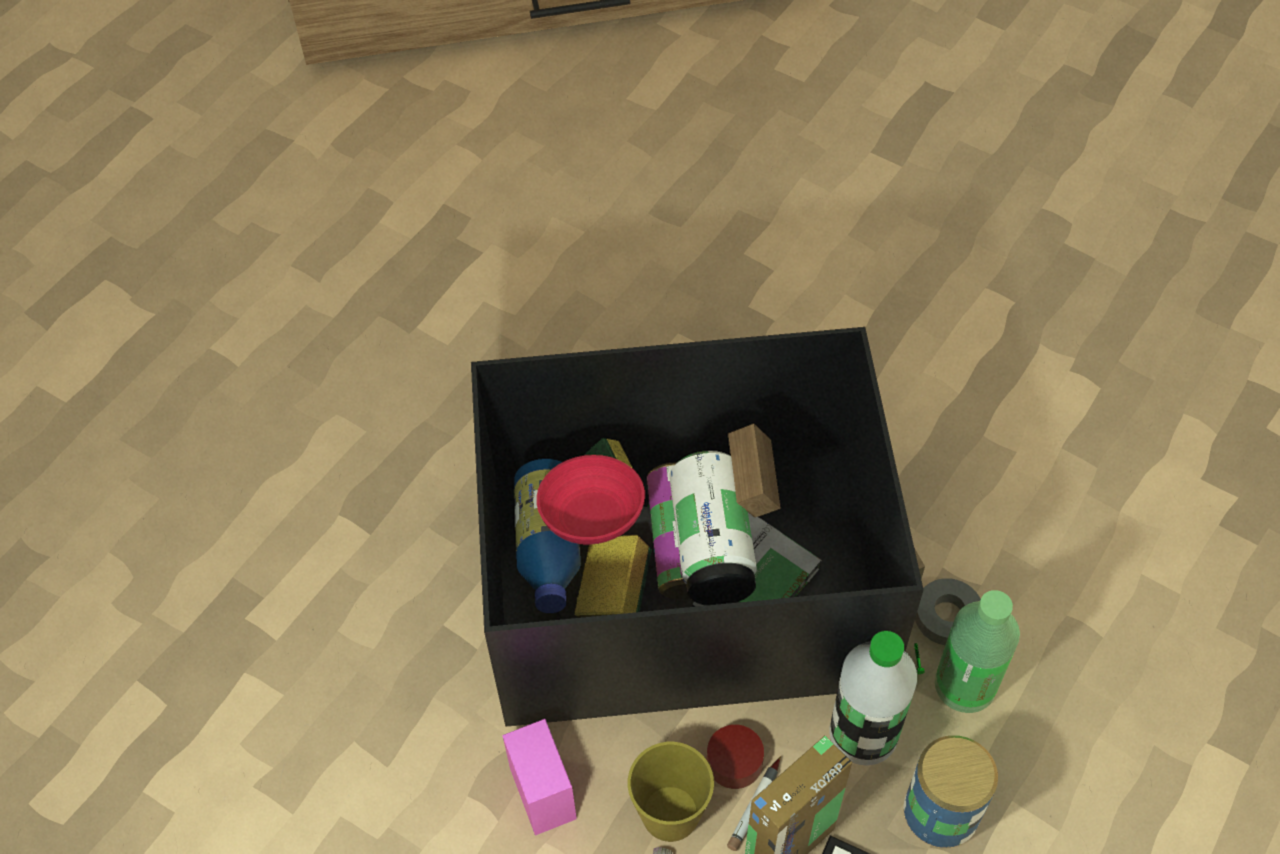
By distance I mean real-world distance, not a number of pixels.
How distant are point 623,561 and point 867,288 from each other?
51.0 cm

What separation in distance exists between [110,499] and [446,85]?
2.356 feet

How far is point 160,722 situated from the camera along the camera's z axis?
5.257ft

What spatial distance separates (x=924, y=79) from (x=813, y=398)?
0.621m

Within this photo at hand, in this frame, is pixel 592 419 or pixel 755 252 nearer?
pixel 592 419

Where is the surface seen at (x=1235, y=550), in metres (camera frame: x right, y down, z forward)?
(0.642, 0.133, 1.692)

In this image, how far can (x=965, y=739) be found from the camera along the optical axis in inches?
57.61

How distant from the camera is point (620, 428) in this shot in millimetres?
1693

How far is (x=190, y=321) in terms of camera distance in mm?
1882

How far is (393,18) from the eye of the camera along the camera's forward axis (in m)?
2.062

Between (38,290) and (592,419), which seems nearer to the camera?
(592,419)

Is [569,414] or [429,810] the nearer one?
[429,810]

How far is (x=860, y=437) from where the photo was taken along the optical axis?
64.75 inches

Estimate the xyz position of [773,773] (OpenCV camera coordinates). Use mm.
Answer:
(132, 343, 1552)

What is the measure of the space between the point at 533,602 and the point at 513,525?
0.097m

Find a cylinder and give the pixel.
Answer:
(735, 756)

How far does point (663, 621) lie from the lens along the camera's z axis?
1.428 m

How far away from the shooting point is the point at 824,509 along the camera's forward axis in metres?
1.724
